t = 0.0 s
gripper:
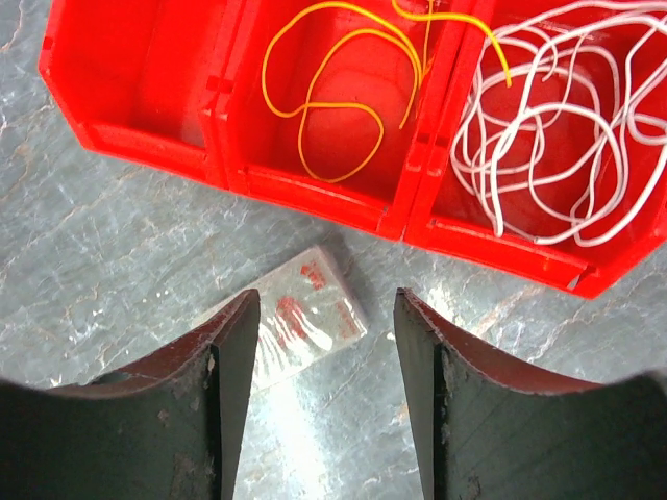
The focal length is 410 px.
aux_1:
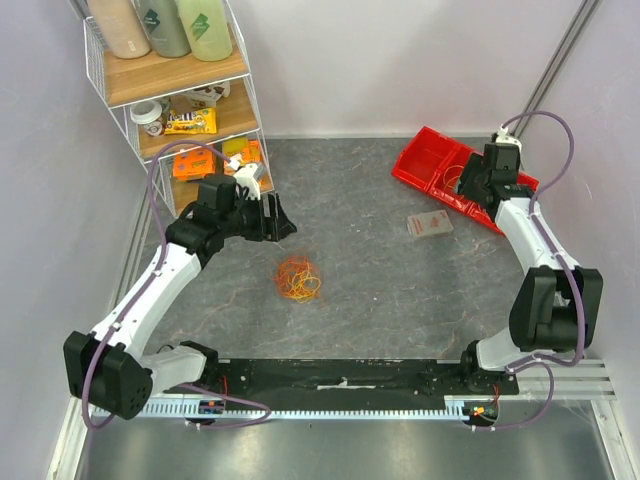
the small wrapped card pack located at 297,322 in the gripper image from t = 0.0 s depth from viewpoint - 27.5 cm
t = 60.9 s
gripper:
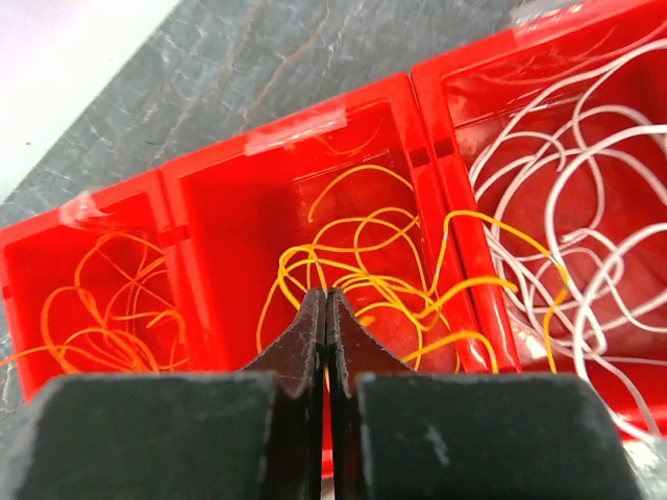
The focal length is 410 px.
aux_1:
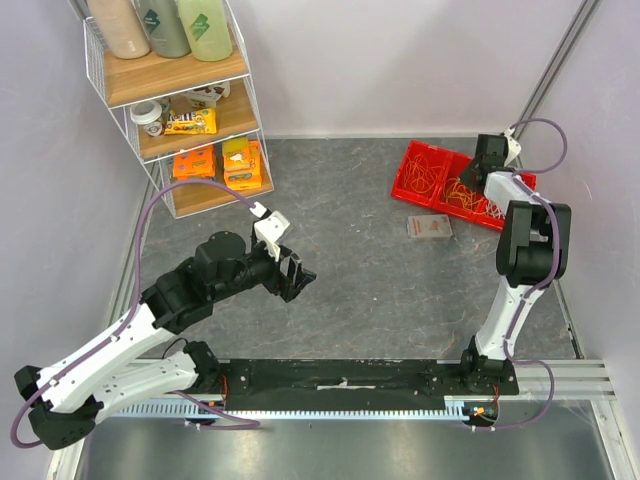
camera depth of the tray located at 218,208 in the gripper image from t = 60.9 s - 20.9 cm
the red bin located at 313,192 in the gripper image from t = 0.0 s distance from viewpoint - 25.5 cm
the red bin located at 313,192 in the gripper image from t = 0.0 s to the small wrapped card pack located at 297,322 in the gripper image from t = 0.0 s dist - 8.7 cm
